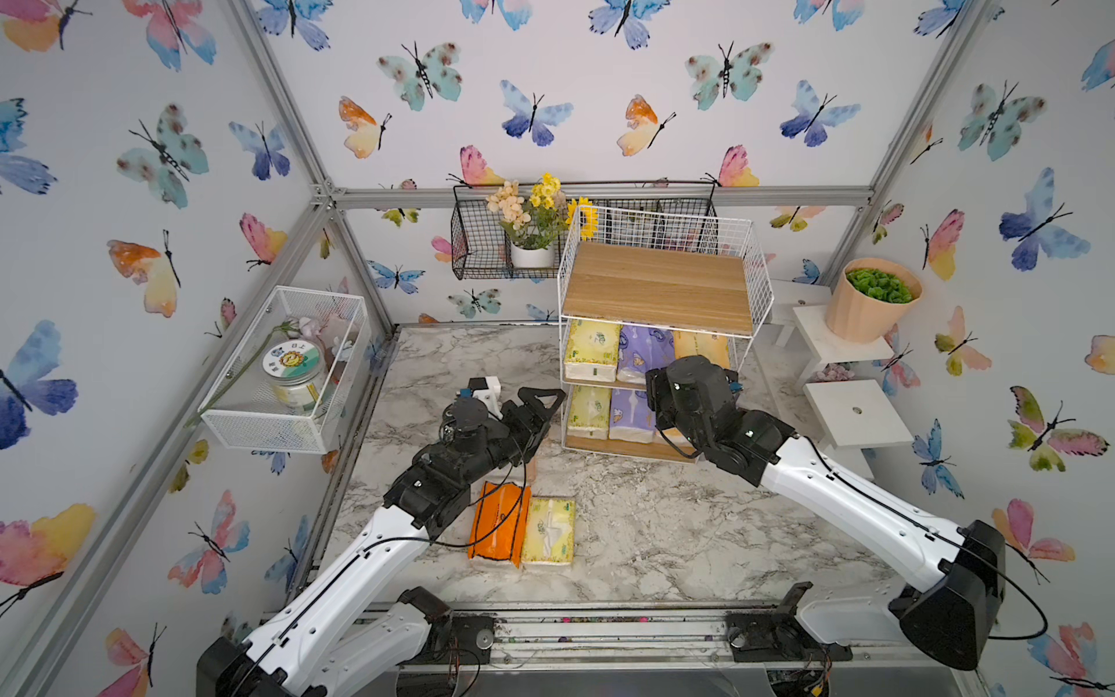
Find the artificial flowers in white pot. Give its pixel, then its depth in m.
(533, 232), 0.939 m
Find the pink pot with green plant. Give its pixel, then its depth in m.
(870, 298), 0.788 m
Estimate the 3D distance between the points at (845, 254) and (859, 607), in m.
0.83
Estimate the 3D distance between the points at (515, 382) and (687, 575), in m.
0.58
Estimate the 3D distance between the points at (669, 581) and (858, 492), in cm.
46.1
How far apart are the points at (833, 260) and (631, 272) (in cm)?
65.1
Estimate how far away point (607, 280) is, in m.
0.73
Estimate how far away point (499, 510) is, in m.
0.82
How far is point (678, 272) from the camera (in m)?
0.75
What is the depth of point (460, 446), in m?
0.54
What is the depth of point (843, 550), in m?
0.85
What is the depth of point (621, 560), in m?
0.84
